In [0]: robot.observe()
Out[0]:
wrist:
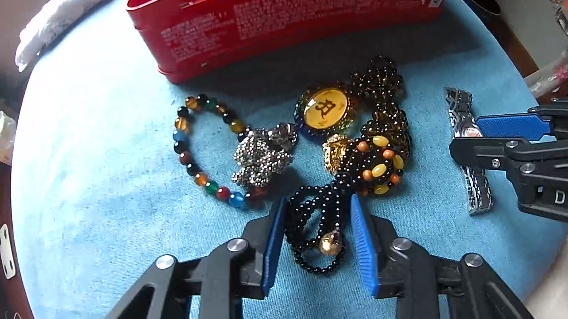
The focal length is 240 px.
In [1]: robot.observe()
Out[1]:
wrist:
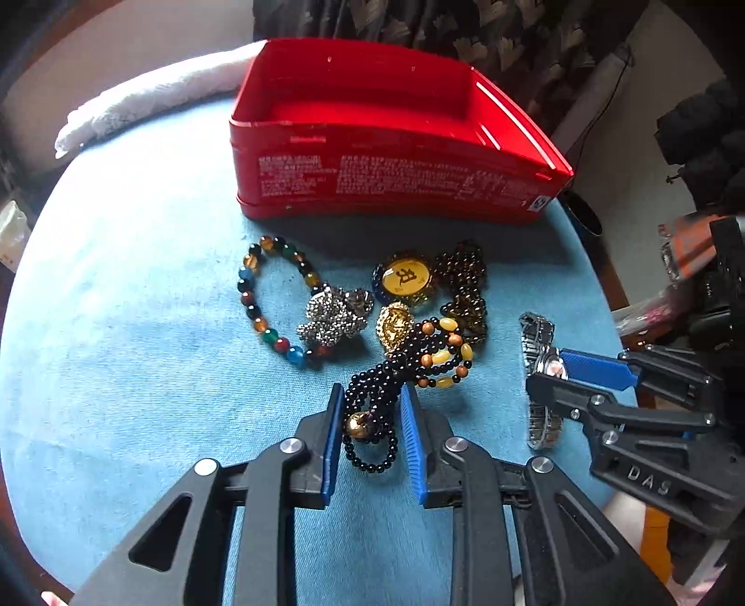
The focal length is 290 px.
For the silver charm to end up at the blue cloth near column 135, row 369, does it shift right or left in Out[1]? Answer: left
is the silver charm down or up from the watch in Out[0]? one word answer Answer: down
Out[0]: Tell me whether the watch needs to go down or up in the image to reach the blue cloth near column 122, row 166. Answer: down
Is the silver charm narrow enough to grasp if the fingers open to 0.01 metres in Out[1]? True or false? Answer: False
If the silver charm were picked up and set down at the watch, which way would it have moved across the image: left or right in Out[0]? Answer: right
